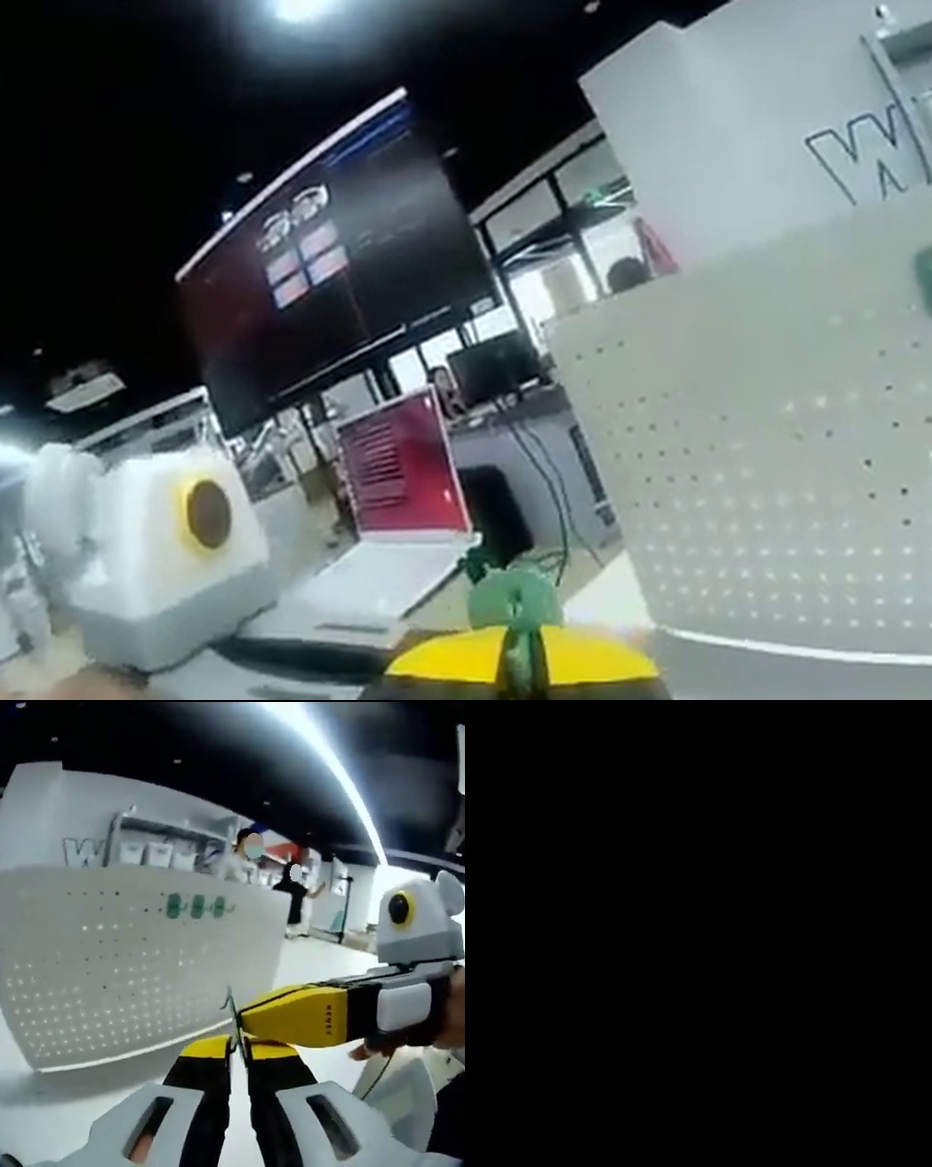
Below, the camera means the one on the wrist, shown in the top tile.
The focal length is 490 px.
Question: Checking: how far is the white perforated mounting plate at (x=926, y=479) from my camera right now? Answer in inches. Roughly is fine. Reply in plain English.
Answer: Roughly 8 inches.

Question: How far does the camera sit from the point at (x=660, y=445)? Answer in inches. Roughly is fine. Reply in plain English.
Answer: 16 inches or so.

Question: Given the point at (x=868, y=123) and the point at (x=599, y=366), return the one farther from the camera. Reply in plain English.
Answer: The farther one is the point at (x=868, y=123).

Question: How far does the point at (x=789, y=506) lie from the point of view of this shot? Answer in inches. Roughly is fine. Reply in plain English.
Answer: Looks like 12 inches.

